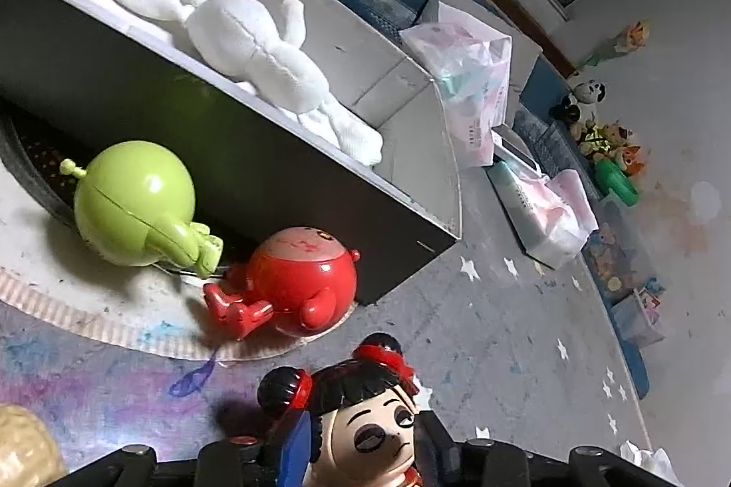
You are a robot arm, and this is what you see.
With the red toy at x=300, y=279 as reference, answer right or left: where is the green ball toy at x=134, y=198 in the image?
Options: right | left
left

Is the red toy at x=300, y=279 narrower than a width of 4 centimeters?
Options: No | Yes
No

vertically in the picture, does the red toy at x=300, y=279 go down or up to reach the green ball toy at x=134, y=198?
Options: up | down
up

